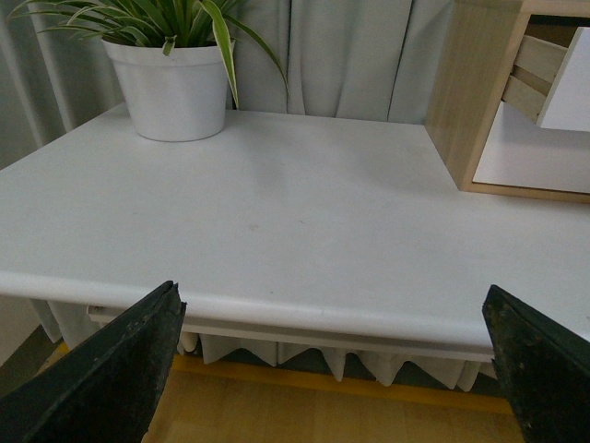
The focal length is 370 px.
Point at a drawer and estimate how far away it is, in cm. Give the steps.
Position in the image: (548, 83)
Edges: (546, 41), (546, 127)
Size in the image = 127 - 41 = 86 px
Actual size ≈ 7.8 cm
Depth = focal length · actual size / size in the image = 370 · 7.8 / 86 = 33.6 cm
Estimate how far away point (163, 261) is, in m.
0.336
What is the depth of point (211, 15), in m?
0.336
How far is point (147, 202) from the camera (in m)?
0.419
